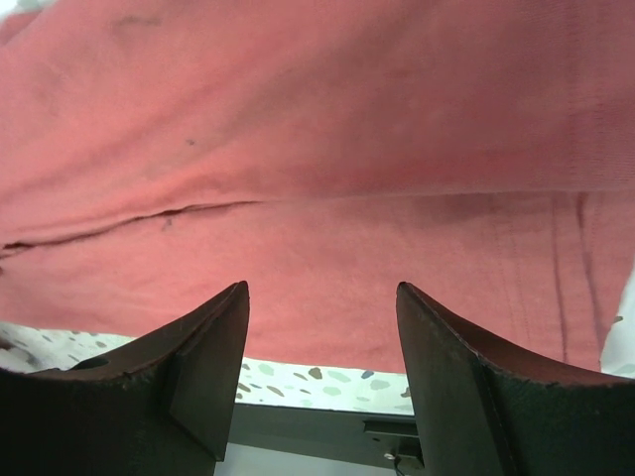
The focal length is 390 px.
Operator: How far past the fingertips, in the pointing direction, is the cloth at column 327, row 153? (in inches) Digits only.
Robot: 1.8
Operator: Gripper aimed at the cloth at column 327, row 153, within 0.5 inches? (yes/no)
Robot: no
